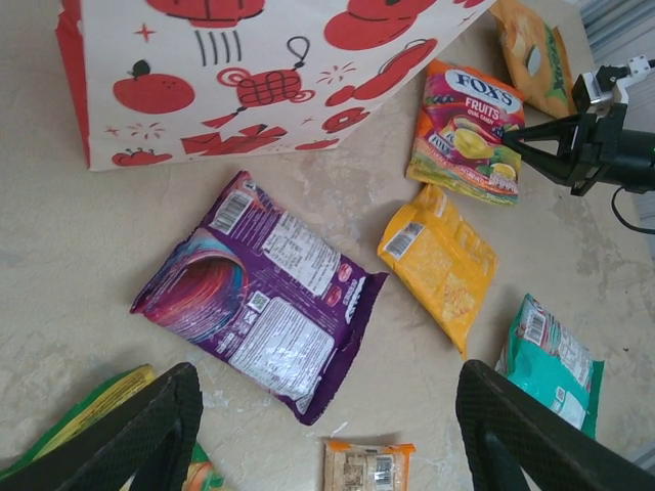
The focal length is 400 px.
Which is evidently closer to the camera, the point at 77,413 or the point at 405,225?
the point at 77,413

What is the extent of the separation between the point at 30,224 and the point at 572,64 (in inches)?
30.66

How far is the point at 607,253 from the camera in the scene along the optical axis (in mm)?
579

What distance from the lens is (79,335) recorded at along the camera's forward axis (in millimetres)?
253

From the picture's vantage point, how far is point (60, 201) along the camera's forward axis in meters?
0.264

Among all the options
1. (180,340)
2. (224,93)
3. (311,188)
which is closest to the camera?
(224,93)

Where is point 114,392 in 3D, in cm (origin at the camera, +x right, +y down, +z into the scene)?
(-12.5, 8.9, 23.5)

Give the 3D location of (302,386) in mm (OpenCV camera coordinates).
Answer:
(-15, 104, 290)

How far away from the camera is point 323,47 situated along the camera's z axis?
192mm

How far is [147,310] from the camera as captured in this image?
25.7 cm

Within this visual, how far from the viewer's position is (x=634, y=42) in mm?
701

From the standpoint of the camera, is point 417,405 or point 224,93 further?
point 417,405

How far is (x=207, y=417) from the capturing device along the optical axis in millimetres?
278

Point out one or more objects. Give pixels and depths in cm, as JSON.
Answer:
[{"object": "purple packet", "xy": [261, 292], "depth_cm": 28.3}]

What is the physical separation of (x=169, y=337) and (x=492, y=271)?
1.045 ft

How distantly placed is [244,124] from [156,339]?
0.515 ft

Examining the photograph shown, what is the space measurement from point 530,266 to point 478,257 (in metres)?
0.125

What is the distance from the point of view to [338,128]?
0.321 meters
